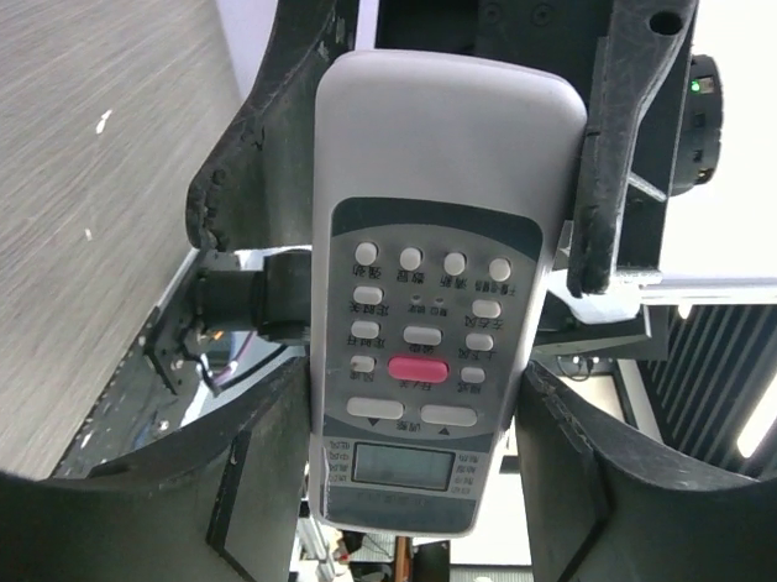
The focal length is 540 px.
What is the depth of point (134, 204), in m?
0.443
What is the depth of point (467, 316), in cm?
11.8
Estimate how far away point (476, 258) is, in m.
0.113
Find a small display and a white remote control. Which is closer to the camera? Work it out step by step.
Small display: at (390, 466), depth ≈ 13.6 cm
White remote control: at (450, 136), depth ≈ 10.0 cm
Depths: 10.0 < 13.6
Answer: white remote control
